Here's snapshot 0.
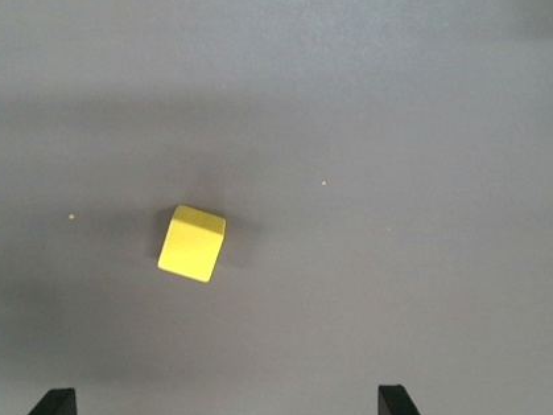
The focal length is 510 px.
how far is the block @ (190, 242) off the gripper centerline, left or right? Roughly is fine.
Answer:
5cm left
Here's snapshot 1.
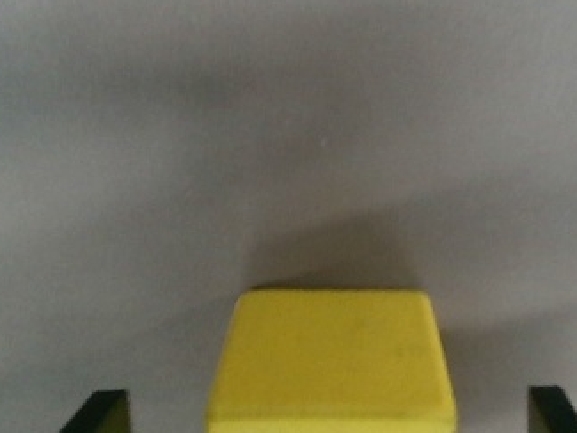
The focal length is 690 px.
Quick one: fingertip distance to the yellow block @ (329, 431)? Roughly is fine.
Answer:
4cm
